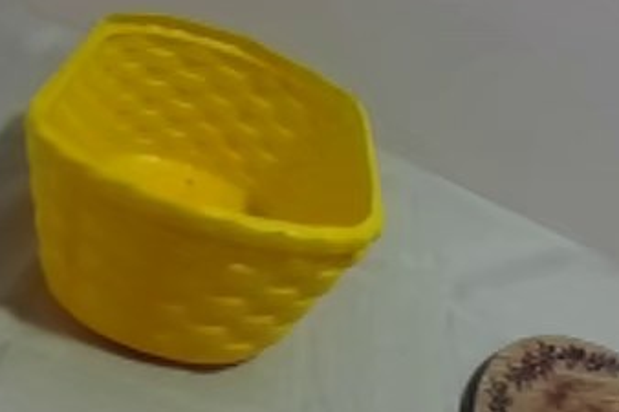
Before I do anything, I need to know how wide the yellow basket is. Round it. Reply in plain English.

Looks like 7 in.

Find which of the wooden board and the yellow basket lies farther from the camera. Reply in plain English.

The wooden board.

